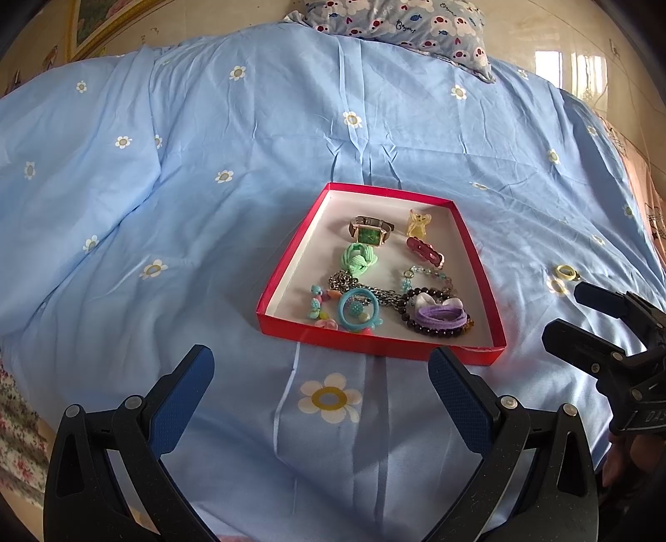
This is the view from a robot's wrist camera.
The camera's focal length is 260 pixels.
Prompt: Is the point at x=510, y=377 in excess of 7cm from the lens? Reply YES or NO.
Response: YES.

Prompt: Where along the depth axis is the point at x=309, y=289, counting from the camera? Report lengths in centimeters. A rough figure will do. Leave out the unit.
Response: 25

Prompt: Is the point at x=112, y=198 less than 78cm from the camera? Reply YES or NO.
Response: YES.

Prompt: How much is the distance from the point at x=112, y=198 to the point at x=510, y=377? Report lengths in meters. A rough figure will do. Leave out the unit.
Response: 0.75

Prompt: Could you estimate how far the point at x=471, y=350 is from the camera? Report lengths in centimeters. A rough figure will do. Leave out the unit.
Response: 16

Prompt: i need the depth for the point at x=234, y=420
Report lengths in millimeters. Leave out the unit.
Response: 162

